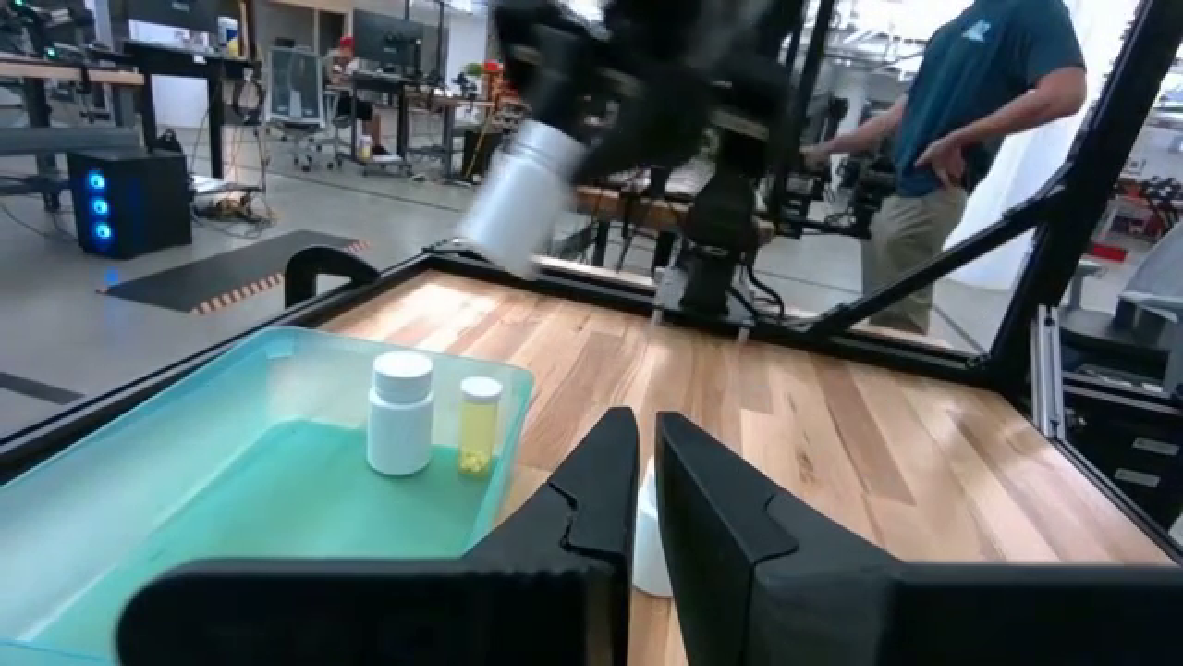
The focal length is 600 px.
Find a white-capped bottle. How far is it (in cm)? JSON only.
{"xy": [400, 391], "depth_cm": 36.3}
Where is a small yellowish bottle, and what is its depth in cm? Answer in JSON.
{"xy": [477, 387], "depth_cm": 38.2}
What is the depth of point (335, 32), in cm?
503.8
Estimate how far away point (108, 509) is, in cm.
30.0
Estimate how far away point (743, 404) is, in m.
0.573
